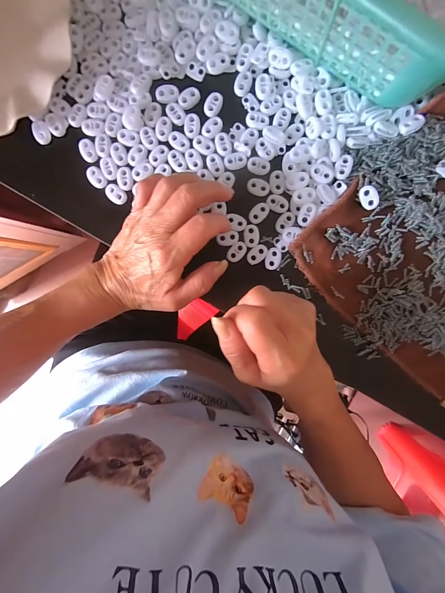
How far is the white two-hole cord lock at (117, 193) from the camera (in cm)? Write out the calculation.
Endpoints: (106, 186), (124, 203)
Physical span ≈ 2.5 cm
Apparent span = √((124 − 106)² + (203 − 186)²) = 25 px
Focal length ≈ 270 px
Depth = focal length × physical span / apparent span = 270 × 2.5 / 25 = 27.0 cm
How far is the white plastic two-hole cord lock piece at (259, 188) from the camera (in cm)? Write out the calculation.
Endpoints: (246, 187), (269, 187)
Physical span ≈ 2.3 cm
Apparent span = 269 − 246 = 23 px
Depth = focal length × physical span / apparent span = 270 × 2.3 / 23 = 27.0 cm
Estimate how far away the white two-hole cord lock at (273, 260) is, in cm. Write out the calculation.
Endpoints: (273, 247), (273, 270)
Physical span ≈ 2.3 cm
Apparent span = 270 − 247 = 23 px
Depth = focal length × physical span / apparent span = 270 × 2.3 / 23 = 27.0 cm
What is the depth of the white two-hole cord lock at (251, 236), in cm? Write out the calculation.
Endpoints: (251, 224), (251, 247)
Physical span ≈ 2.4 cm
Apparent span = 247 − 224 = 23 px
Depth = focal length × physical span / apparent span = 270 × 2.4 / 23 = 28.2 cm
